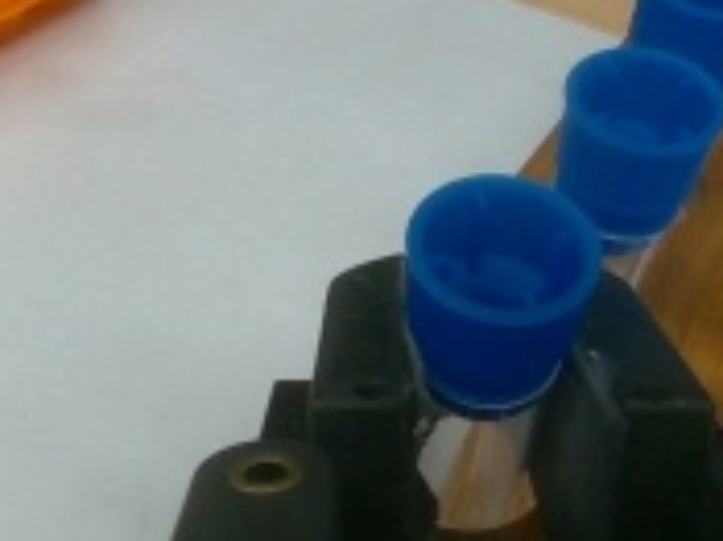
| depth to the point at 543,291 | 8 centimetres |
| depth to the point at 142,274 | 25 centimetres |
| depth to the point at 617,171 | 9 centimetres |
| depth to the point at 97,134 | 29 centimetres |
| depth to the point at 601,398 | 8 centimetres |
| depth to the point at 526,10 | 35 centimetres |
